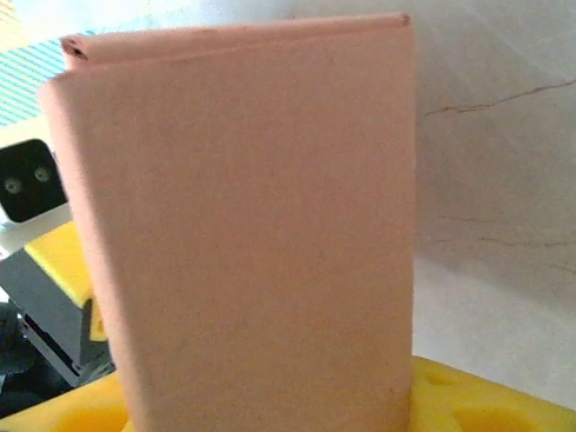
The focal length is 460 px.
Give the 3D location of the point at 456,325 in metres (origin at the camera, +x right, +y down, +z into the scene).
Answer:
(0.049, 0.032, 0.135)

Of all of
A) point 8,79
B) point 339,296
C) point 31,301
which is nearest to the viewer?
point 339,296

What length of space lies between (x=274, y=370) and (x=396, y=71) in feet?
0.148

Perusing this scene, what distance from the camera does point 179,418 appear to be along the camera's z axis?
0.062 metres

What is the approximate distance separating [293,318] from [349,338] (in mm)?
11

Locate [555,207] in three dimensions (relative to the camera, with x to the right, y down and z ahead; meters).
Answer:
(0.052, -0.002, 0.090)

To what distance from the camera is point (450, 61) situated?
9.8 centimetres

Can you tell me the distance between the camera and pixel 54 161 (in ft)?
0.876

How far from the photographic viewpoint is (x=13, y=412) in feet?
0.978

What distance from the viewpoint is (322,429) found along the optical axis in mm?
73

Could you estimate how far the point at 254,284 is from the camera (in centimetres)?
6.1

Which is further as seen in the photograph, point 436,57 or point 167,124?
point 436,57

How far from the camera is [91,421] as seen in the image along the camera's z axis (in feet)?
0.237

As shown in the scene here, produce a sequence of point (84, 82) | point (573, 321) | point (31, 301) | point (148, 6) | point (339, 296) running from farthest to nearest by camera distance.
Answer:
point (148, 6), point (31, 301), point (573, 321), point (339, 296), point (84, 82)

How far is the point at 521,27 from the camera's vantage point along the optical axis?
81mm

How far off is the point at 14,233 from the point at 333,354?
237 mm

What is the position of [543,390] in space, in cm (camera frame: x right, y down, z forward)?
(6.3, 4.3, 11.3)

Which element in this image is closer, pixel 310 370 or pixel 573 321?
pixel 310 370

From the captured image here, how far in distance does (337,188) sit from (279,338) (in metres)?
0.022

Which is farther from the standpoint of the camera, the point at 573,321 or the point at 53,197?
the point at 53,197

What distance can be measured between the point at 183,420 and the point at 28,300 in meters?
0.163

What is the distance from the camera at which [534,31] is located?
0.079 metres

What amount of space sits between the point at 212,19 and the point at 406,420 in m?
0.188
